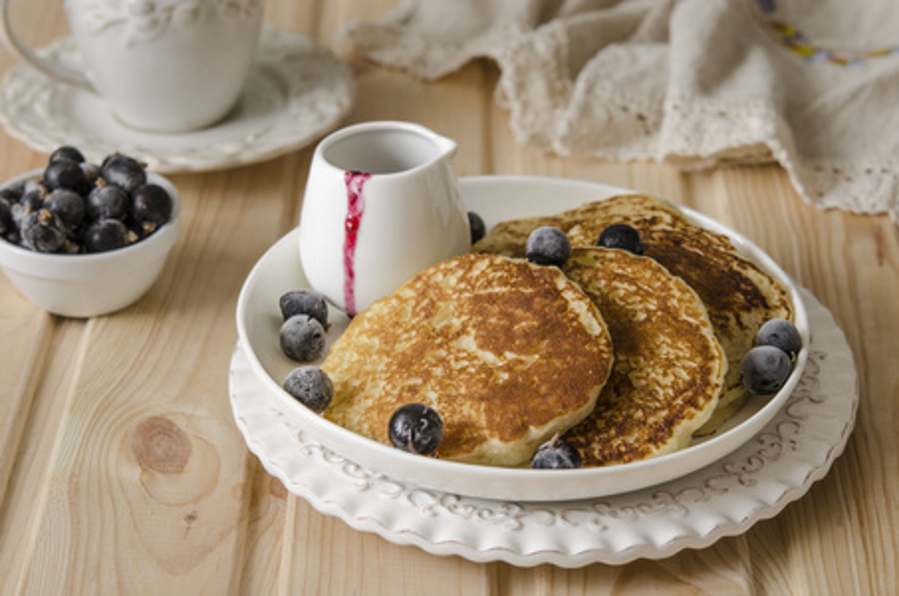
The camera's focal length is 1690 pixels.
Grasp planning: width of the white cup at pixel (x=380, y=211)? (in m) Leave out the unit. 0.066
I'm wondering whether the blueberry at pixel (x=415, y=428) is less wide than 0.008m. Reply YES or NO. NO
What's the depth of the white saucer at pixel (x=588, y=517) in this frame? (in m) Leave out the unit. 0.579
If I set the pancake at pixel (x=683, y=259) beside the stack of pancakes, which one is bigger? stack of pancakes
